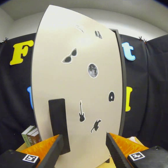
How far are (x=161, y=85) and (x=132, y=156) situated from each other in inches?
37.06

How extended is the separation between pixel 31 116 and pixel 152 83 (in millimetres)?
1172

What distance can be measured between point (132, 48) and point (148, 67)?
27.3cm

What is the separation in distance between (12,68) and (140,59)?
1.199 meters

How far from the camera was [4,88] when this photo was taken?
59.9 cm

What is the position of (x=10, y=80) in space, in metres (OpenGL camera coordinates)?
(-0.624, 0.059, -0.637)

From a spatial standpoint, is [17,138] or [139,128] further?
[139,128]

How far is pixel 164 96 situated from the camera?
64.6cm

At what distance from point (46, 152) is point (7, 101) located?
79.6 centimetres

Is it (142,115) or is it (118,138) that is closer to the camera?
(118,138)

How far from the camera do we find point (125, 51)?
31.78 inches

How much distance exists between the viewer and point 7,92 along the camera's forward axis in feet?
1.969

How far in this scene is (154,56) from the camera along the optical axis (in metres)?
0.750

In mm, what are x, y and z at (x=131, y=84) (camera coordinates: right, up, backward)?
(435, 9, -807)

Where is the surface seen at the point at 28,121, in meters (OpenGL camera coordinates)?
(-0.458, -0.340, -0.624)

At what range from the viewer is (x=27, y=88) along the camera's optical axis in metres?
0.661

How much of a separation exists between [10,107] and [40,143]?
753mm

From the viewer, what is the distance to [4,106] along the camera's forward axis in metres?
0.582

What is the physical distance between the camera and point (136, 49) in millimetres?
816

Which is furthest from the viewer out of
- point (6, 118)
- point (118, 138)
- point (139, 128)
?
point (139, 128)

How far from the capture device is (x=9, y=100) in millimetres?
598

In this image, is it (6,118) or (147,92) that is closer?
(6,118)

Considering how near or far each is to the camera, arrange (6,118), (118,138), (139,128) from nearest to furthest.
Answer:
(118,138), (6,118), (139,128)
